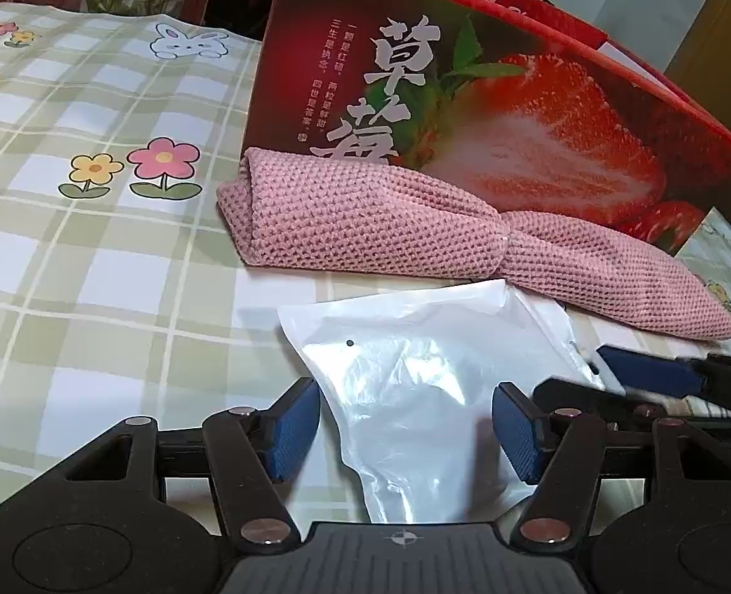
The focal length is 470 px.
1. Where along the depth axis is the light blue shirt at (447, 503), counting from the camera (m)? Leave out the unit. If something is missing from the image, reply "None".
None
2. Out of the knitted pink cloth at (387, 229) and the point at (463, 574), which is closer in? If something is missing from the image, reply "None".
point at (463, 574)
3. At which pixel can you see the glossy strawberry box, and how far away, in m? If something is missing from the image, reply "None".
(477, 102), 0.209 meters
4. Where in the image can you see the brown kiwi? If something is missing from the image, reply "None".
None
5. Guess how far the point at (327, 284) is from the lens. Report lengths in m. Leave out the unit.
0.215
